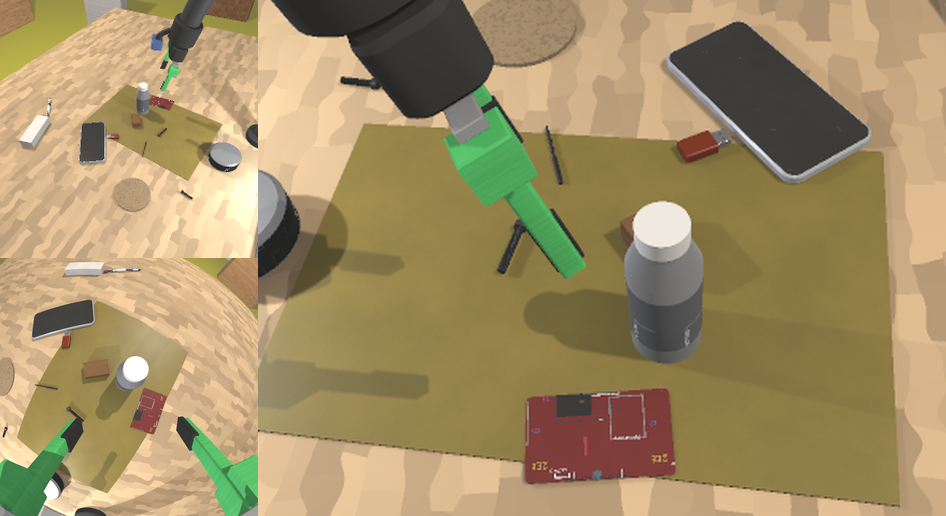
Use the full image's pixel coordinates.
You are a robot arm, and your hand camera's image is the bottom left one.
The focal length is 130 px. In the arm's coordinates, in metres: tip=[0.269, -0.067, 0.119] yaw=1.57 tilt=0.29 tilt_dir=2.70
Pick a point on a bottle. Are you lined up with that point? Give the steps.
Bottle: pixel (132, 372)
Spot straight below the gripper: (120, 409)
Offset right in the picture ≈ 0.009 m
Offset up in the picture ≈ 0.052 m
Picture right, in the arm's axes = (cos(yaw), sin(yaw)) = (cos(1.57), sin(1.57)) = (0.001, 1.000)
Picture up, in the arm's axes = (-sin(yaw), cos(yaw)) = (-1.000, 0.001)
Move = offset right × picture right + offset up × picture up = 0.009 × (0.001, 1.000) + 0.052 × (-1.000, 0.001) = (-0.052, 0.009) m
Target = tip + move = (0.269, -0.067) + (-0.052, 0.009) = (0.217, -0.058) m
Distance to move = √((-0.052)² + 0.009²) = 0.053 m
Lined up (within 0.02 m)? 0.053 ≥ 0.02, so no
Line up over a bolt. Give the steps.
Bolt: pixel (74, 413)
Spot straight below the gripper: (120, 409)
Offset right in the picture ≈ -0.092 m
Offset up in the picture ≈ -0.007 m
Picture right, in the arm's axes = (cos(yaw), sin(yaw)) = (cos(1.57), sin(1.57)) = (0.001, 1.000)
Picture up, in the arm's axes = (-sin(yaw), cos(yaw)) = (-1.000, 0.001)
Move = offset right × picture right + offset up × picture up = -0.092 × (0.001, 1.000) + (-0.007) × (-1.000, 0.001) = (0.007, -0.092) m
Target = tip + move = (0.269, -0.067) + (0.007, -0.092) = (0.276, -0.159) m
Distance to move = √(0.007² + (-0.092)²) = 0.092 m
Lined up before moving (within 0.02 m)? 0.092 ≥ 0.02, so no
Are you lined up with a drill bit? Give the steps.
Drill bit: pixel (47, 387)
Spot straight below the gripper: (120, 409)
Offset right in the picture ≈ -0.154 m
Offset up in the picture ≈ 0.045 m
Picture right, in the arm's axes = (cos(yaw), sin(yaw)) = (cos(1.57), sin(1.57)) = (0.001, 1.000)
Picture up, in the arm's axes = (-sin(yaw), cos(yaw)) = (-1.000, 0.001)
Move = offset right × picture right + offset up × picture up = -0.154 × (0.001, 1.000) + 0.045 × (-1.000, 0.001) = (-0.045, -0.154) m
Target = tip + move = (0.269, -0.067) + (-0.045, -0.154) = (0.224, -0.221) m
Distance to move = √((-0.045)² + (-0.154)²) = 0.160 m
Lined up (within 0.02 m)? 0.160 ≥ 0.02, so no
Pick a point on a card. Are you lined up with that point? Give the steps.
Card: pixel (148, 411)
Spot straight below the gripper: (120, 409)
Offset right in the picture ≈ 0.058 m
Offset up in the picture ≈ -0.007 m
Picture right, in the arm's axes = (cos(yaw), sin(yaw)) = (cos(1.57), sin(1.57)) = (0.001, 1.000)
Picture up, in the arm's axes = (-sin(yaw), cos(yaw)) = (-1.000, 0.001)
Move = offset right × picture right + offset up × picture up = 0.058 × (0.001, 1.000) + (-0.007) × (-1.000, 0.001) = (0.007, 0.058) m
Target = tip + move = (0.269, -0.067) + (0.007, 0.058) = (0.276, -0.009) m
Distance to move = √(0.007² + 0.058²) = 0.058 m
Lined up (within 0.02 m)? 0.058 ≥ 0.02, so no
